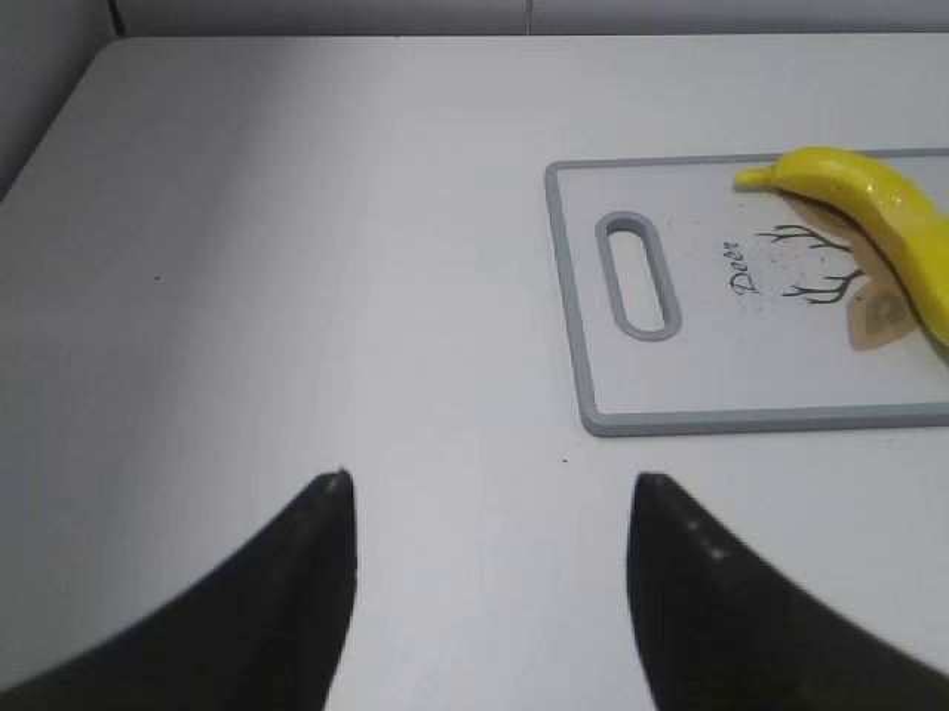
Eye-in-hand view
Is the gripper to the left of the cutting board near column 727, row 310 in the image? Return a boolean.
true
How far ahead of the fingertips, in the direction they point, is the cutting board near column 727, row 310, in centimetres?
about 31.7 centimetres
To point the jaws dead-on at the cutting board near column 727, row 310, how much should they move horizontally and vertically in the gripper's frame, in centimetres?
right: 14.6 centimetres; down: 6.8 centimetres
